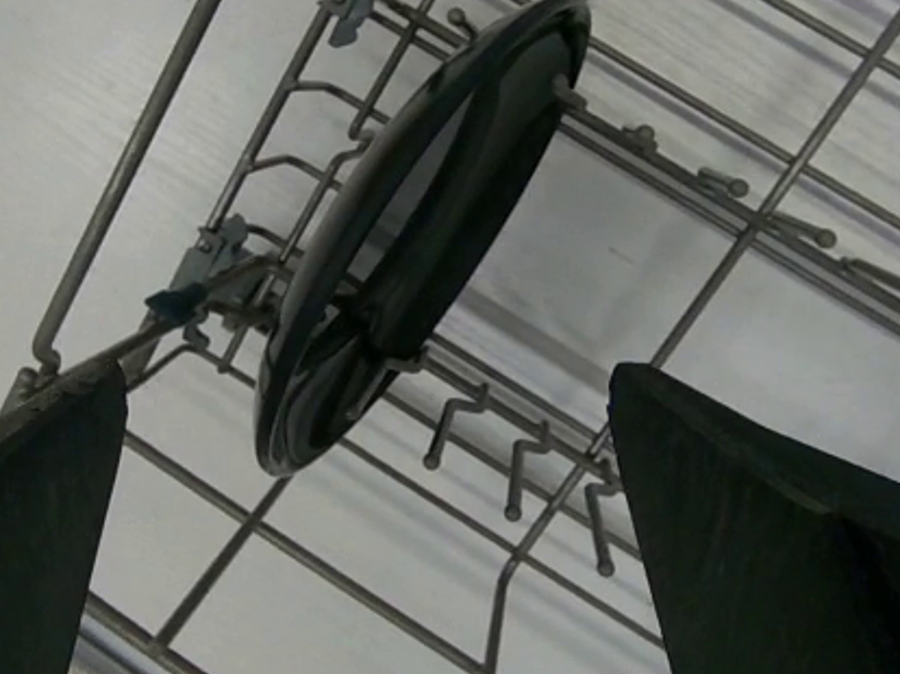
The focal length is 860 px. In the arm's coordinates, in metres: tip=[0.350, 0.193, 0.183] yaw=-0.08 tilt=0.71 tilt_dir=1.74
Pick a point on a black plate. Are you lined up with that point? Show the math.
Black plate: at (368, 331)
Going straight down, the gripper lands at: (441, 275)
Error right in the picture ≈ -0.018 m
Error up in the picture ≈ -0.012 m
Picture right, in the arm's axes = (cos(yaw), sin(yaw)) = (cos(-0.08), sin(-0.08)) = (0.997, -0.080)
Picture up, in the arm's axes = (-sin(yaw), cos(yaw)) = (0.080, 0.997)
Move = error right × picture right + error up × picture up = -0.018 × (0.997, -0.080) + (-0.012) × (0.080, 0.997) = (-0.019, -0.011) m
Goal = tip + move = (0.350, 0.193) + (-0.019, -0.011) = (0.331, 0.182) m
Distance to move = √((-0.019)² + (-0.011)²) = 0.022 m
Lined up (within 0.02 m)? 0.022 ≥ 0.02, so no
